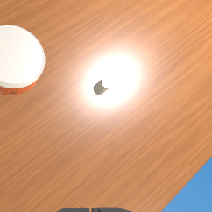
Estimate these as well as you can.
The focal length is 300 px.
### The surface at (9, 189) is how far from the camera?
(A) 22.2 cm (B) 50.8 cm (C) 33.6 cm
C

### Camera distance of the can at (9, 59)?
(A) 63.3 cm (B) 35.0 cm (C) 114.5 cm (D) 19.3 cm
B

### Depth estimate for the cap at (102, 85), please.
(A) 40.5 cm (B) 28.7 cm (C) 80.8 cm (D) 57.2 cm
A

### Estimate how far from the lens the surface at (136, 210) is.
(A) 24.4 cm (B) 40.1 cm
B

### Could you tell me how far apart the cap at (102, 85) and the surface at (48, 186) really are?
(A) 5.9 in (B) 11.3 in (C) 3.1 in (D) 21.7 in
A

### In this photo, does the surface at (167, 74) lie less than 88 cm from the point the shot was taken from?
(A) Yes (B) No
A

